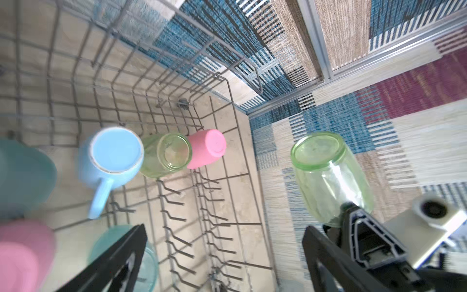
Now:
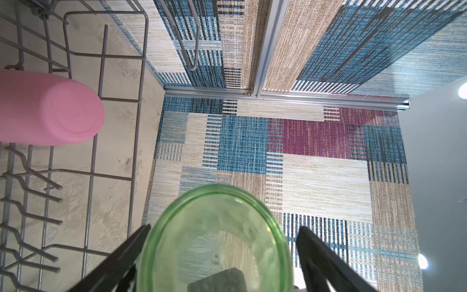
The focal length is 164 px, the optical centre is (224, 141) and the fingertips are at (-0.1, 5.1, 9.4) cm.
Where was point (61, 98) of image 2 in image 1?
[210, 138]
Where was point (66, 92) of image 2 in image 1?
[211, 134]
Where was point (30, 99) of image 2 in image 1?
[201, 144]
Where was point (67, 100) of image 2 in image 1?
[212, 138]
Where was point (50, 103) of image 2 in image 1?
[207, 142]
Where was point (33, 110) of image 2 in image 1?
[204, 147]
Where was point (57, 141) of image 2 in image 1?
[214, 158]
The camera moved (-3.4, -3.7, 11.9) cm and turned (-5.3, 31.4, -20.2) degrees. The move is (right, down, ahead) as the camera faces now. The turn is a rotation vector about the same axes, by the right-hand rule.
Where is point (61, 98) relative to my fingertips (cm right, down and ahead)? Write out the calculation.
Match in image 1: (210, 138)
Lens distortion: small
Corrected for the turn = (210, 138) rotated by (5.3, -31.4, 20.2) degrees = (111, 96)
Parallax in x = 111 - 61 = 50 px
Pixels from centre = 111 - 224 = -113 px
Depth = (focal length · move right - pixels from centre · move ahead) / parallax = (164 · (-3.4) - (-113) · 11.9) / 50 = (-557.6 - (-1344.7)) / 50 = 787.1 / 50 = 15.7 cm
Right of the camera ≈ -15.7 cm
Down from the camera ≈ -3.8 cm
From the fingertips = (right, down, depth) - fingertips = (-15.7, -3.8, 15.7) - (-0.1, 5.1, 9.4) = (-15.6, -8.9, 6.3) cm
Between the fingers? no
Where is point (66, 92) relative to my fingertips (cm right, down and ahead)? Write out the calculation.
Match in image 1: (211, 134)
Lens distortion: small
Corrected for the turn = (211, 134) rotated by (5.3, -31.4, 20.2) degrees = (114, 92)
Parallax in x = 114 - 66 = 48 px
Pixels from centre = 114 - 224 = -110 px
Depth = (focal length · move right - pixels from centre · move ahead) / parallax = (164 · (-3.4) - (-110) · 11.9) / 48 = (-557.6 - (-1309)) / 48 = 751.4 / 48 = 15.7 cm
Right of the camera ≈ -15.2 cm
Down from the camera ≈ -4.4 cm
From the fingertips = (right, down, depth) - fingertips = (-15.2, -4.4, 15.7) - (-0.1, 5.1, 9.4) = (-15.1, -9.5, 6.3) cm
Between the fingers? no
